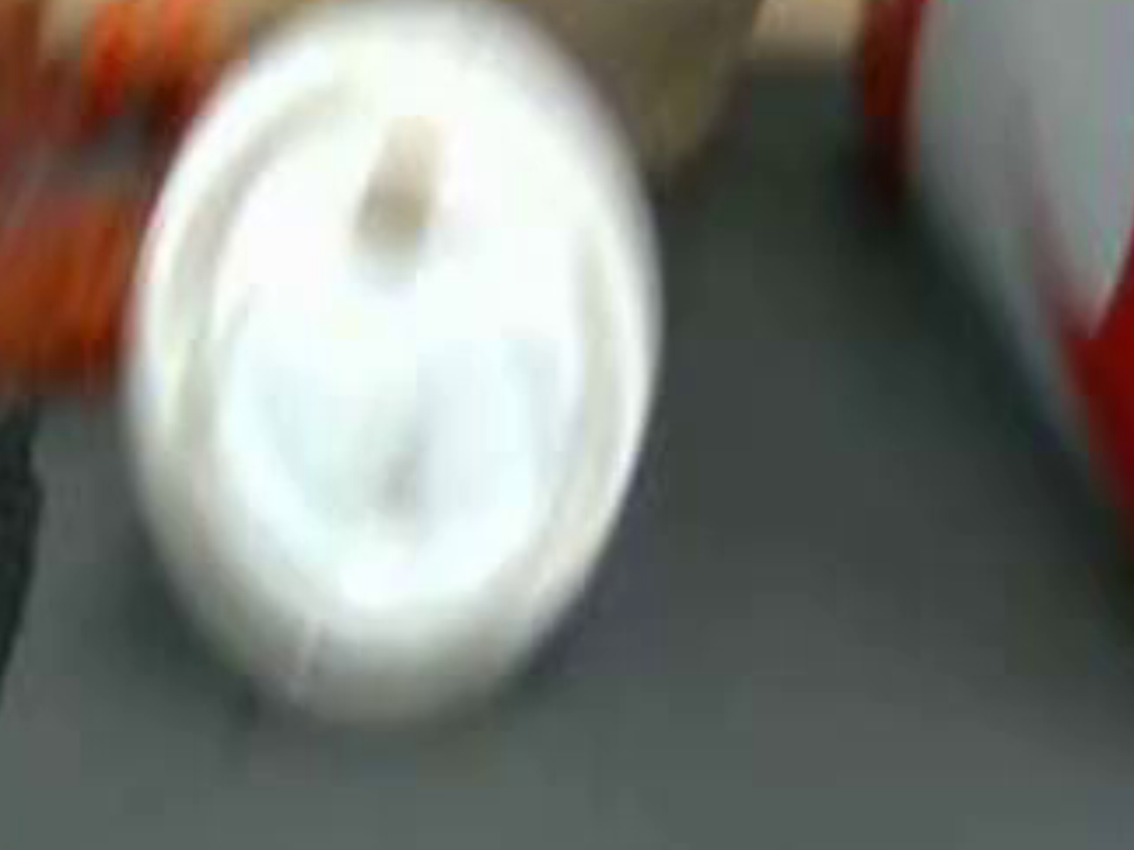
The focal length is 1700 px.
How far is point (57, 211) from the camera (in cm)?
41.0
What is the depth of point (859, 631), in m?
0.326
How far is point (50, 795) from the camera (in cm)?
29.2
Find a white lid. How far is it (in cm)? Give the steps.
Position in the image: (393, 302)
Endpoints: (134, 288), (647, 416)
Apparent size = sqrt((647 - 134)^2 + (416 - 288)^2) = 529 px
True size ≈ 9.1 cm
Depth = focal length * true size / apparent size = 1700 * 9.1 / 529 = 29.2 cm
